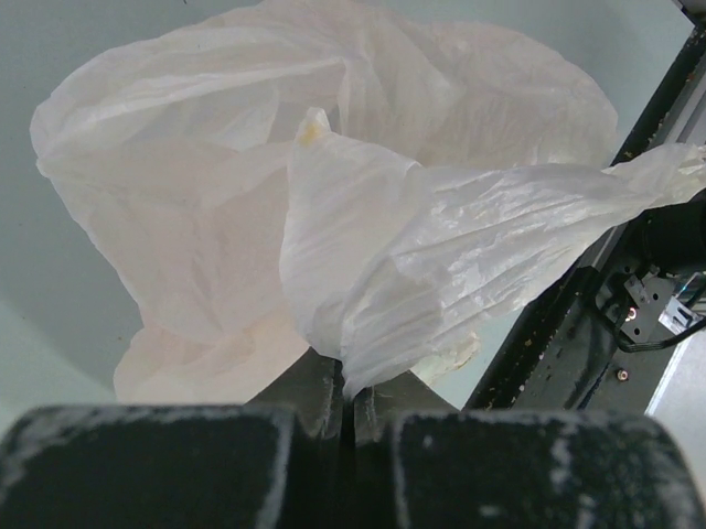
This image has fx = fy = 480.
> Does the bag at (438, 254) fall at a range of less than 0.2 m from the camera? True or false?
True.
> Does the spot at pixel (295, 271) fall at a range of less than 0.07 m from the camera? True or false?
False.
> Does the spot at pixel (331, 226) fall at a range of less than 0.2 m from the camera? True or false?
True.
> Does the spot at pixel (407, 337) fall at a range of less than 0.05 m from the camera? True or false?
False.
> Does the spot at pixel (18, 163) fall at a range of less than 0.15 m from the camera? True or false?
False.
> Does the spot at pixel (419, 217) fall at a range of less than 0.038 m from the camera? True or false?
False.
